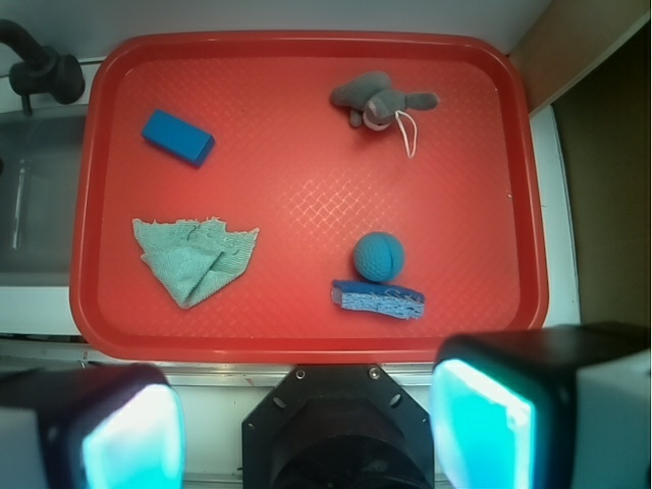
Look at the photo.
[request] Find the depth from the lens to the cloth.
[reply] About 0.273m.
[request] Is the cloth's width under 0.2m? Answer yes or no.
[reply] Yes.
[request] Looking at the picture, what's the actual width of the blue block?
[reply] About 0.030m.
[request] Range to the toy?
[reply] About 0.264m.
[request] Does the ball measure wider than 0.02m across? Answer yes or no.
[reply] Yes.
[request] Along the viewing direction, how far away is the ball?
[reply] About 0.259m.
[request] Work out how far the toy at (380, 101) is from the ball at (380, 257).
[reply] About 0.124m.
